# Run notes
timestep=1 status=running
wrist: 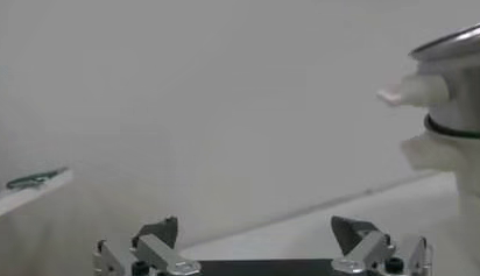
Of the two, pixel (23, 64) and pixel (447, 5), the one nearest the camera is pixel (447, 5).
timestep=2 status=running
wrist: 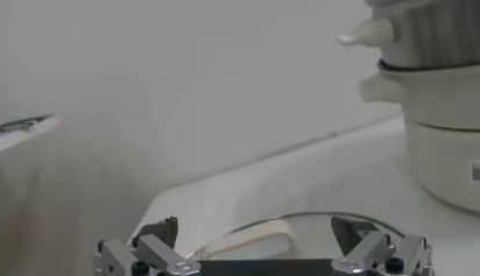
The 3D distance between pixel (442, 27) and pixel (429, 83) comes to 5.0 centimeters.
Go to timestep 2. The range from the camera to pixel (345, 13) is 67.7 centimeters.
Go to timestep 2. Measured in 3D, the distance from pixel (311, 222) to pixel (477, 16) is 26.9 centimeters.
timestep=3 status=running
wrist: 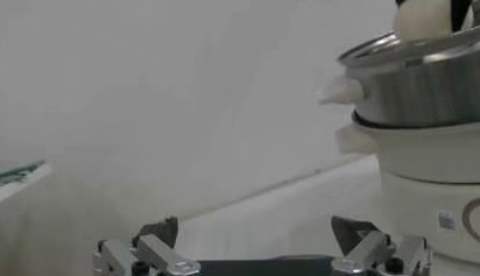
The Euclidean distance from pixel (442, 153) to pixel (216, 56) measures 47.3 centimeters.
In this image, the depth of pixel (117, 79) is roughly 73.6 centimeters.
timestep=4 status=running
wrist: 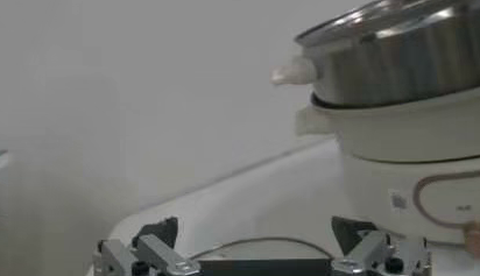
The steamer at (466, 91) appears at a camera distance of 28.5 centimeters.
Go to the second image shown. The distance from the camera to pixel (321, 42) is 69.3 centimeters.
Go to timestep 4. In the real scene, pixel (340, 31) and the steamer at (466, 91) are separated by 11.0 centimeters, point to point.
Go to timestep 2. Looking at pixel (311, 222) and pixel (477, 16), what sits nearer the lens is pixel (477, 16).
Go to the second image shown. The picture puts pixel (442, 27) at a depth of 31.1 centimeters.
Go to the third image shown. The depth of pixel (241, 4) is 70.1 centimeters.
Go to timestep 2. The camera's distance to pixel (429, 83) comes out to 34.0 centimeters.
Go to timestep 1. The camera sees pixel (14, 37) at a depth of 69.5 centimeters.
